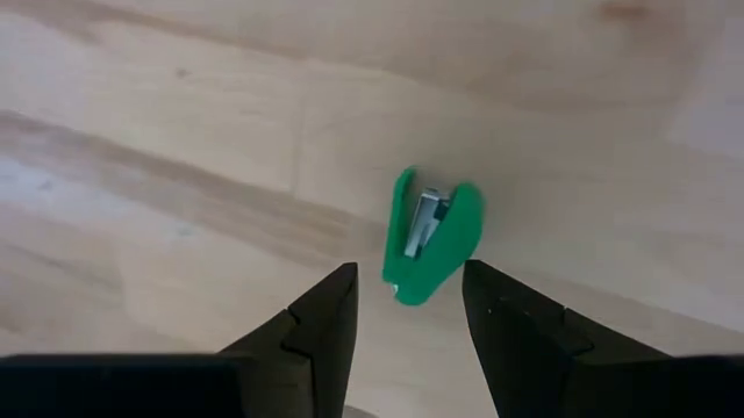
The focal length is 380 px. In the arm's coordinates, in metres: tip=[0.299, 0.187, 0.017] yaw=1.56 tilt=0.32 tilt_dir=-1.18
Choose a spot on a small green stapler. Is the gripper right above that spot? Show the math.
Small green stapler: at (430, 237)
Spot straight below the gripper: (414, 261)
Offset right in the picture ≈ 0.003 m
Offset up in the picture ≈ 0.008 m
Picture right, in the arm's axes = (cos(yaw), sin(yaw)) = (cos(1.56), sin(1.56)) = (0.011, 1.000)
Picture up, in the arm's axes = (-sin(yaw), cos(yaw)) = (-1.000, 0.011)
Move = offset right · picture right + offset up · picture up = 0.003 · (0.011, 1.000) + 0.008 · (-1.000, 0.011) = (-0.008, 0.003) m
Goal = tip + move = (0.299, 0.187) + (-0.008, 0.003) = (0.291, 0.190) m
Length of the move = √((-0.008)² + 0.003²) = 0.009 m
Lined up (within 0.02 m)? 0.009 < 0.02, so yes
